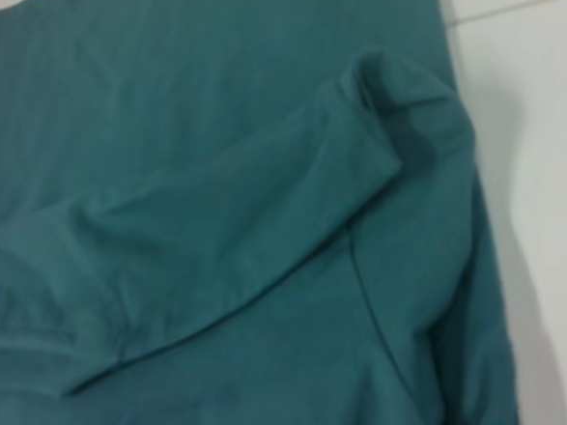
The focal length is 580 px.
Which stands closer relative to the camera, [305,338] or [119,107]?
[305,338]

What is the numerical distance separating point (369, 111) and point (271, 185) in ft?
0.191

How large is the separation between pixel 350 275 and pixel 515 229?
0.067 metres

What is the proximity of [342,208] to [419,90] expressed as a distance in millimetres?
68

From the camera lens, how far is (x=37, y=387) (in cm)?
27.6

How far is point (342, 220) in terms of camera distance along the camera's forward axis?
0.850 ft

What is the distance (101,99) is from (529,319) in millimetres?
281

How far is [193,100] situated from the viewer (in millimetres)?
341

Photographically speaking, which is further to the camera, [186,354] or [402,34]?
[402,34]

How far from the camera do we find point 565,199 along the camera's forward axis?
0.231 meters

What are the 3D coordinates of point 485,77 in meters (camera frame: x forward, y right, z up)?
(0.273, 0.093, 0.062)

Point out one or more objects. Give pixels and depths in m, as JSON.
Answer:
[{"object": "folded sleeve", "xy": [284, 210], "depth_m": 0.273}]

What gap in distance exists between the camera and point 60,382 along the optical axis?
272mm

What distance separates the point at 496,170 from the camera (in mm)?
248

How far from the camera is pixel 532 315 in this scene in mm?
215

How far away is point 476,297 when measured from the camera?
0.224m

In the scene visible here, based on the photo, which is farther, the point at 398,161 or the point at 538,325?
the point at 398,161

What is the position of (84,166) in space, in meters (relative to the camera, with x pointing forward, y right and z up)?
(0.347, -0.118, 0.027)
